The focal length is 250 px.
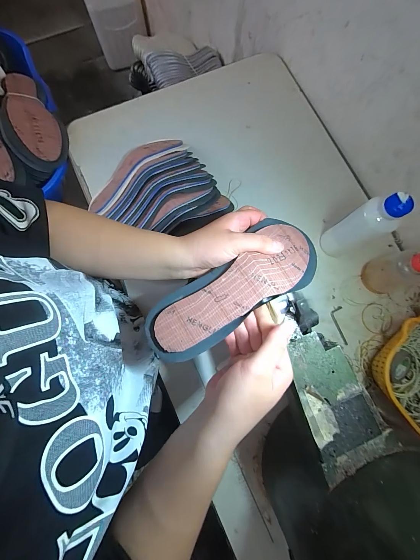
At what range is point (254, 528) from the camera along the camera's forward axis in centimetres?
39.9

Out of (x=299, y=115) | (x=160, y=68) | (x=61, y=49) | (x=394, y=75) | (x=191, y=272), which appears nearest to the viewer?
(x=191, y=272)

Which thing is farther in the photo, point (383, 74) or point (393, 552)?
point (383, 74)

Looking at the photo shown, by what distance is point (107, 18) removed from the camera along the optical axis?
122.6 centimetres

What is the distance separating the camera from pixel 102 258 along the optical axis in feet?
0.989

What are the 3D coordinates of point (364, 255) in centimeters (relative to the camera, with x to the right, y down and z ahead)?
(29.6, -4.7, 47.7)

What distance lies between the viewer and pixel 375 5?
13.76 inches

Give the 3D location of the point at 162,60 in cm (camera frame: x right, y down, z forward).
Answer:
(-14.2, -65.0, 73.7)

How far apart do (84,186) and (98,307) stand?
33.6cm

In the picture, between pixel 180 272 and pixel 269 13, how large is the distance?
636 mm

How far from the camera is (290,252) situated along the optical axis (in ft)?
1.000

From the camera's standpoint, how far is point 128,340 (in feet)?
1.196

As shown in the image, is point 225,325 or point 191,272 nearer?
point 225,325

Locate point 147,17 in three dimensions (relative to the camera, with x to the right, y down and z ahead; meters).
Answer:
(-0.300, -1.262, 1.195)

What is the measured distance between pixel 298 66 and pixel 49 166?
0.554m

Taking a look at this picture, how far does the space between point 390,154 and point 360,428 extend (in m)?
0.434

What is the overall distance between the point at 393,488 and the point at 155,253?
322 millimetres

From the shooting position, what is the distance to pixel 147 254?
30.0 centimetres

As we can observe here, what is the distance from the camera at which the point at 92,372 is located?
0.240 meters

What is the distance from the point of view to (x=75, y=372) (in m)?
0.231

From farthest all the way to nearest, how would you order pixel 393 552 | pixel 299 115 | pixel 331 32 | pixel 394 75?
pixel 299 115
pixel 331 32
pixel 394 75
pixel 393 552

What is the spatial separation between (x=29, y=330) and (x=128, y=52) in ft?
5.802

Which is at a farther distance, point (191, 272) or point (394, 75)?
point (394, 75)
